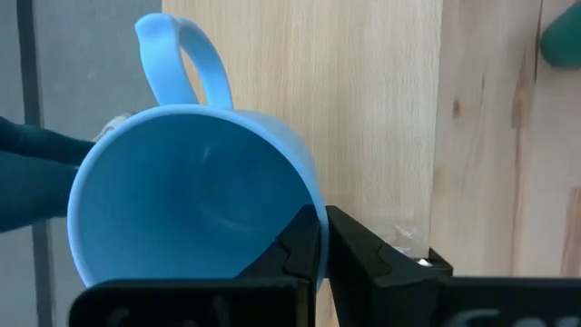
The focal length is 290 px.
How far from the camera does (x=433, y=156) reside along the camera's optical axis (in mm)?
210

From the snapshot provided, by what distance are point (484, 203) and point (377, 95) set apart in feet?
0.776

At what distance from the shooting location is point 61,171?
64.9 centimetres

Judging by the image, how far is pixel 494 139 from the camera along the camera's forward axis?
13.44 inches

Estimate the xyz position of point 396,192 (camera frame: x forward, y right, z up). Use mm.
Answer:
(214, 76, -19)

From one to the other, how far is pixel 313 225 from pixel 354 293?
0.024 metres

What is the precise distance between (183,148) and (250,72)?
106mm

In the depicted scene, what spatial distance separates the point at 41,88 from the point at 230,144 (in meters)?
1.516

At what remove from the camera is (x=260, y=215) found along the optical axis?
154 mm

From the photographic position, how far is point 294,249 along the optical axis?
0.071 meters

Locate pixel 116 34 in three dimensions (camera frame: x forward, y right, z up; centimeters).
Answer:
(117.2, -71.0, 52.9)

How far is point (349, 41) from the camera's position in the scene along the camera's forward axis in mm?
210

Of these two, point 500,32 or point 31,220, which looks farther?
point 31,220

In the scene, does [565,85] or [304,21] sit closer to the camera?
[304,21]

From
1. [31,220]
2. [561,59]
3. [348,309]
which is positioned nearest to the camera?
[348,309]

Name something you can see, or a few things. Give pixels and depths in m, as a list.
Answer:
- light blue mug (196, 196): 0.150 m

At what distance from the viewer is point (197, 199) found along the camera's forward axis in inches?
5.93

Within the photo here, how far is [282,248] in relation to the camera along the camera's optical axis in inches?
2.81
